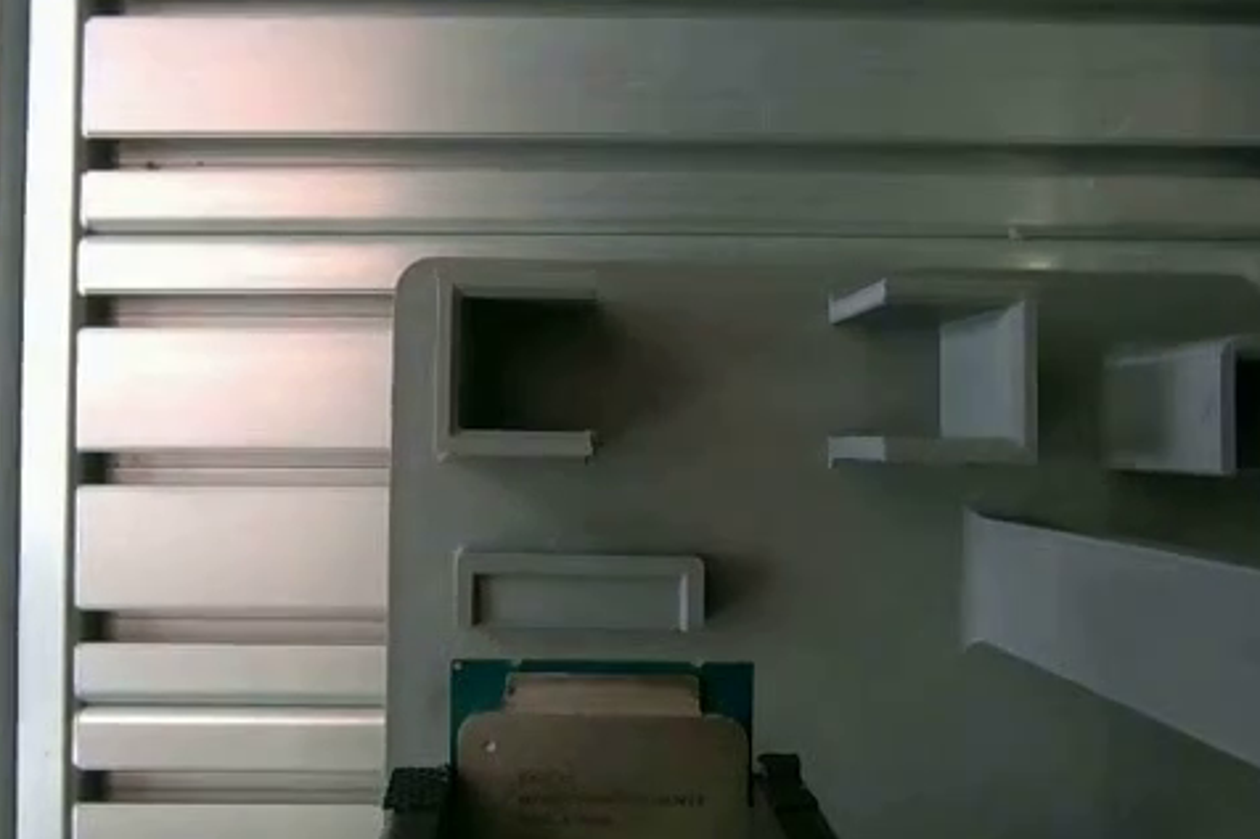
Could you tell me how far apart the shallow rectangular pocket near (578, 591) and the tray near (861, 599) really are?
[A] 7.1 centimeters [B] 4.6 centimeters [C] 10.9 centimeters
A
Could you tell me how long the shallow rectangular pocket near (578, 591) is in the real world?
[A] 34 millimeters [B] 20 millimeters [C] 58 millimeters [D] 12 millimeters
C
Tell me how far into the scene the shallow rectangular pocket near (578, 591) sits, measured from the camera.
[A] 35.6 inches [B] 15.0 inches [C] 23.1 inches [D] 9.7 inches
D
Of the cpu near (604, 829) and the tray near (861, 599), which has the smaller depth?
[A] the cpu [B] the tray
A
